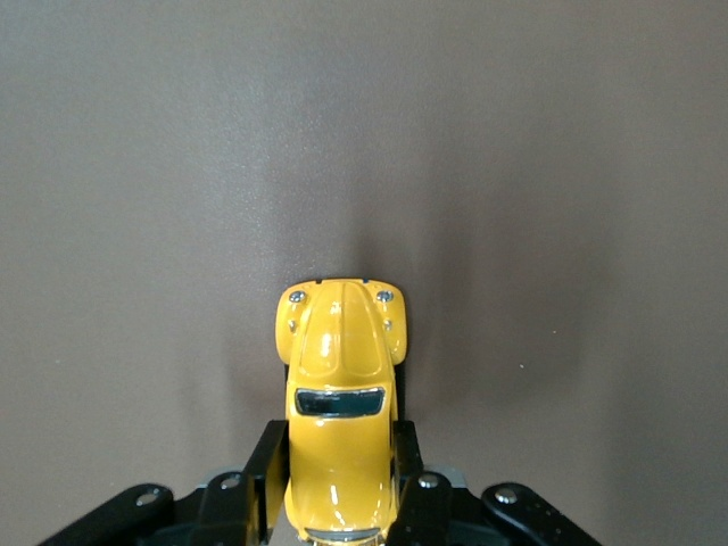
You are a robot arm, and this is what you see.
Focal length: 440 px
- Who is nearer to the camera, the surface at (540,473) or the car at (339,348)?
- the car at (339,348)
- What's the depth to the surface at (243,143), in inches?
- 6.3in
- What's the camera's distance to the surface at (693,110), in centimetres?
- 16.1cm
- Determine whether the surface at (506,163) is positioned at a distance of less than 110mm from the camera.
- nope
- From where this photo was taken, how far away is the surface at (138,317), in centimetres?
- 16.9cm
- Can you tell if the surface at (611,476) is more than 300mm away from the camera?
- nope
